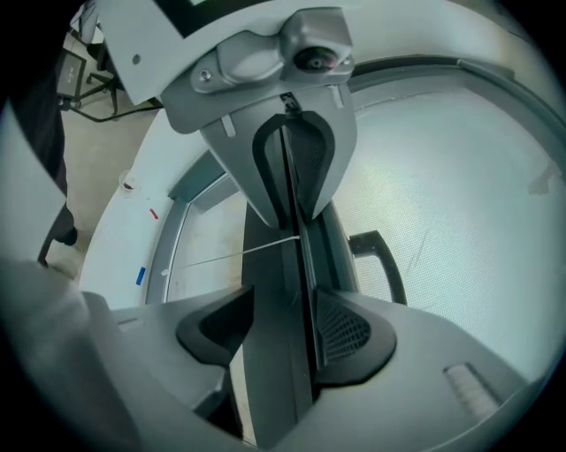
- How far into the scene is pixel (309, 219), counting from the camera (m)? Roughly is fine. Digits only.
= 0.12
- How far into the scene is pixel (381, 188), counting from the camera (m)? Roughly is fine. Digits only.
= 0.18
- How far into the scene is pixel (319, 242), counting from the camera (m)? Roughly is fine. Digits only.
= 0.11
